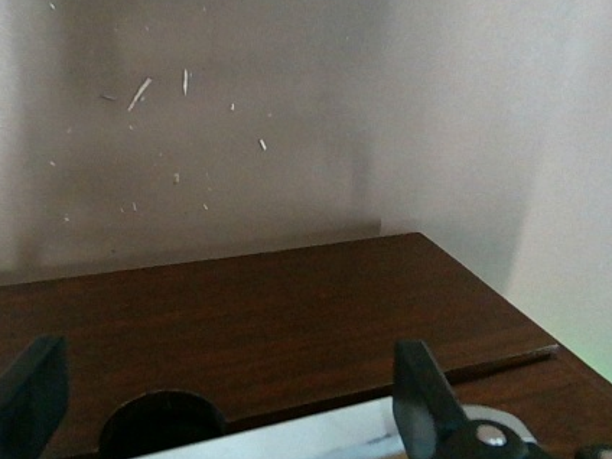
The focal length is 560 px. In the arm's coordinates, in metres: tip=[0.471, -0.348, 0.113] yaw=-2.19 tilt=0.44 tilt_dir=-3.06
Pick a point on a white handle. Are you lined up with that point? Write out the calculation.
White handle: at (257, 456)
Going straight down, the gripper lands at: (152, 208)
Offset right in the picture ≈ 0.007 m
Offset up in the picture ≈ -0.006 m
Picture right, in the arm's axes = (cos(yaw), sin(yaw)) = (cos(-2.19), sin(-2.19)) = (-0.580, -0.814)
Picture up, in the arm's axes = (-sin(yaw), cos(yaw)) = (0.814, -0.580)
Move = offset right × picture right + offset up × picture up = 0.007 × (-0.580, -0.814) + (-0.006) × (0.814, -0.580) = (-0.009, -0.002) m
New position = tip + move = (0.471, -0.348) + (-0.009, -0.002) = (0.462, -0.350) m
Distance to move = √((-0.009)² + (-0.002)²) = 0.009 m
Lined up (within 0.02 m)? 0.009 < 0.02, so yes
